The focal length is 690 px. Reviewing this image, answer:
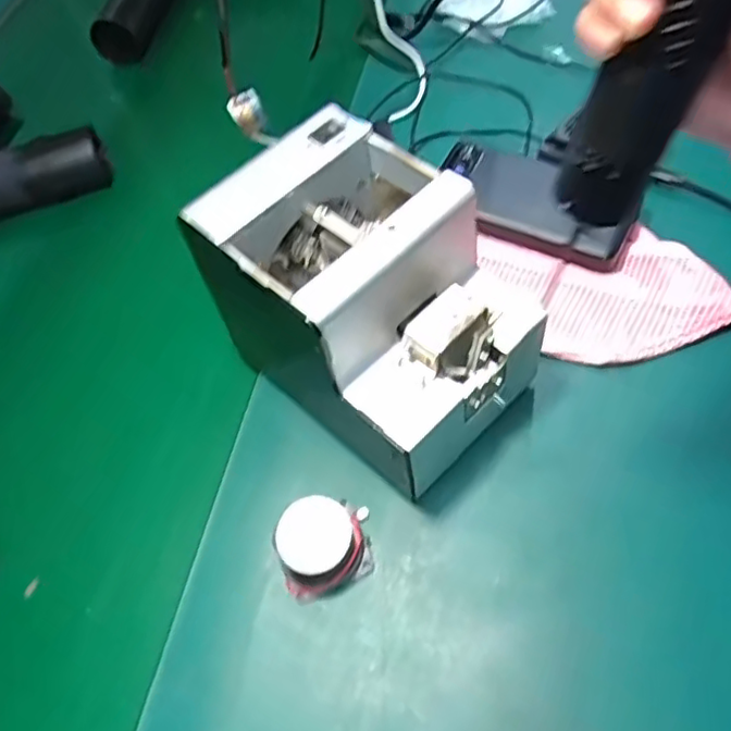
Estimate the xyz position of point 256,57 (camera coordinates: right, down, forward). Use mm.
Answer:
(-148, -418, 932)

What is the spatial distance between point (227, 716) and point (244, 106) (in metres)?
0.371

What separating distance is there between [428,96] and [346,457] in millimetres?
373

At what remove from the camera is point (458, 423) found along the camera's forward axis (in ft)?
1.337

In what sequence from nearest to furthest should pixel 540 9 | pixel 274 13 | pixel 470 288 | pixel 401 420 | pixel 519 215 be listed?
pixel 401 420
pixel 470 288
pixel 519 215
pixel 540 9
pixel 274 13

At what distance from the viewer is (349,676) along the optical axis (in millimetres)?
389

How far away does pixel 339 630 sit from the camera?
0.404 meters

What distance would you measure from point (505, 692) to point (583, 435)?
0.548 ft

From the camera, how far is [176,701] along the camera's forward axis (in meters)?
0.383

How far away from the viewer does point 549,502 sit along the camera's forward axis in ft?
1.426

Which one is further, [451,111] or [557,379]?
[451,111]

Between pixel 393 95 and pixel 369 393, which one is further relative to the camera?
pixel 393 95

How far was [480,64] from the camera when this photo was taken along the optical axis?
66.6cm

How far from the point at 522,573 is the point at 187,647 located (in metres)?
0.203

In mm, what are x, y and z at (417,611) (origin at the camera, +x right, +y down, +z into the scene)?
(30, 144, 403)

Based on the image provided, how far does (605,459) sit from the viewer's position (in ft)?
1.463

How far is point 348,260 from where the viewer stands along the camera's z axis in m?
0.357

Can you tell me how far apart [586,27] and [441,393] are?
0.206 m

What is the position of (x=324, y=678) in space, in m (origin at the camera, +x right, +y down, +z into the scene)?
(-0.023, 0.178, 0.391)

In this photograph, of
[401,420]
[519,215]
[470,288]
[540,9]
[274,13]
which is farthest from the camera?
[274,13]

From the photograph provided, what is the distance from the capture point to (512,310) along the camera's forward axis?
0.415 metres

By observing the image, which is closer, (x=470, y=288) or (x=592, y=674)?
(x=592, y=674)

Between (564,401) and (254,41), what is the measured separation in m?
0.705
